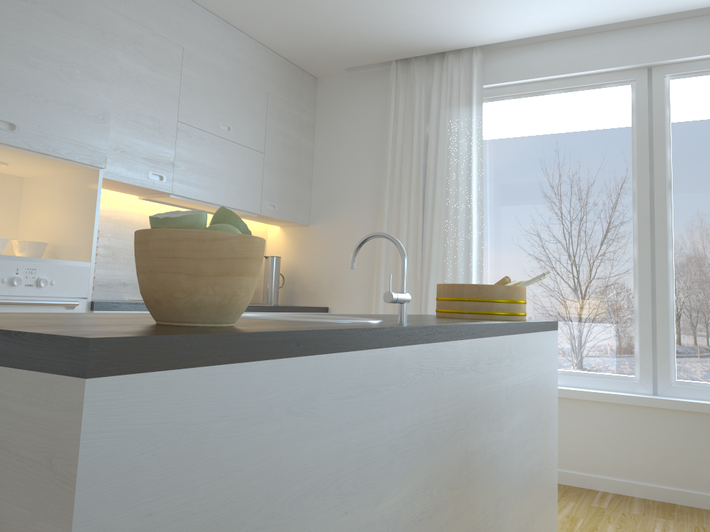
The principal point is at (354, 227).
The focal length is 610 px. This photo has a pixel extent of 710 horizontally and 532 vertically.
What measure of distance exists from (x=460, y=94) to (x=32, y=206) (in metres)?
2.64

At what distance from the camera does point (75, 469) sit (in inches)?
23.5

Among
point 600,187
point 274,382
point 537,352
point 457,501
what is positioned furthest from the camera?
point 600,187

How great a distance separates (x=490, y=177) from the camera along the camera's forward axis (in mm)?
4084

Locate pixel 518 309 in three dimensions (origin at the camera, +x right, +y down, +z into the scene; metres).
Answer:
(0.66, 0.33, 2.48)

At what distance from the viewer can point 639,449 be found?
11.1ft

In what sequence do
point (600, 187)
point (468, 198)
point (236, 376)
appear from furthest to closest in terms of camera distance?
point (468, 198) > point (600, 187) > point (236, 376)

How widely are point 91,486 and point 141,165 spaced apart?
2.81 m

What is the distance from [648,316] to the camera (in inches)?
138

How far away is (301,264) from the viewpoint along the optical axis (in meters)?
4.61

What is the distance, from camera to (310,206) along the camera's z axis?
463cm

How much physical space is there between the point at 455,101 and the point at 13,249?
275cm

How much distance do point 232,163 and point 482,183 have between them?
161 cm

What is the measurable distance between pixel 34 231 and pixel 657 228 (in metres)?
3.34

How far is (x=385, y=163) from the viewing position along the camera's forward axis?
4299 millimetres

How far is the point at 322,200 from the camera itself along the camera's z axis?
15.1ft

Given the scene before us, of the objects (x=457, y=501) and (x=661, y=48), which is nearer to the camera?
(x=457, y=501)

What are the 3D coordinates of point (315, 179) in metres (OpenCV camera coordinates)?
(-0.30, -0.37, 4.65)

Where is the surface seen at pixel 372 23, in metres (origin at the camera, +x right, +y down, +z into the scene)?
(0.11, -1.26, 3.78)

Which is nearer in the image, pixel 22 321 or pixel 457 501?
pixel 22 321

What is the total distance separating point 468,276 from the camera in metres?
3.89

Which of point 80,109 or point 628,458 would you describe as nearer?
point 80,109

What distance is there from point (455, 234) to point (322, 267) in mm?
1075
